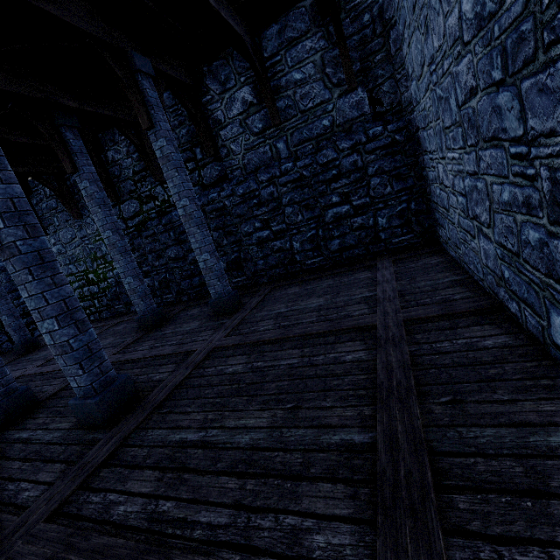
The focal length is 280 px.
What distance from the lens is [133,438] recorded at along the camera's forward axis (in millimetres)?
3025

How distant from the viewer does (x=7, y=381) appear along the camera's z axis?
4.57 m

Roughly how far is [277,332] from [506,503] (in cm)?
324

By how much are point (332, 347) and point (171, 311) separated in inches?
254

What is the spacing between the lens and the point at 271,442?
2.36 metres

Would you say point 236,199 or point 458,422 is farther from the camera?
point 236,199

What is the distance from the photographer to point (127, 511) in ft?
7.09

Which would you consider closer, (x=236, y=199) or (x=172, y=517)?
(x=172, y=517)

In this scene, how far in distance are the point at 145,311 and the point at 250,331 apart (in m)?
3.83

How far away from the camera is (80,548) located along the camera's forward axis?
1.95 m

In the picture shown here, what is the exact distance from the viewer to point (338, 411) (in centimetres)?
245

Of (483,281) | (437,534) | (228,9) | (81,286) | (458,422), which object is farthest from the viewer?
(81,286)

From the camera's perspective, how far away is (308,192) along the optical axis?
714 cm

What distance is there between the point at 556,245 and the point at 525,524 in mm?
1638

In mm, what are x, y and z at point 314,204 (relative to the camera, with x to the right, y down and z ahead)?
(887, -1942, 7184)

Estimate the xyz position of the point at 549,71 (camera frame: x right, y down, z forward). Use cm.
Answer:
(149, -116, 155)

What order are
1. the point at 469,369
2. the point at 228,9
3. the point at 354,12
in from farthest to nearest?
the point at 354,12 > the point at 228,9 > the point at 469,369

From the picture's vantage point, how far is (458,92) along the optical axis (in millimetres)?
3018

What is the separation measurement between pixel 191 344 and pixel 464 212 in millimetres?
4871

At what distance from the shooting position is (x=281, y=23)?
6473 millimetres

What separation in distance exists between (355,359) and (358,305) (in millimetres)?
1520

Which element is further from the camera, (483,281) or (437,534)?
(483,281)

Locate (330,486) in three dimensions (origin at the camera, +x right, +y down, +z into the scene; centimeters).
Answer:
(33, 136, 184)
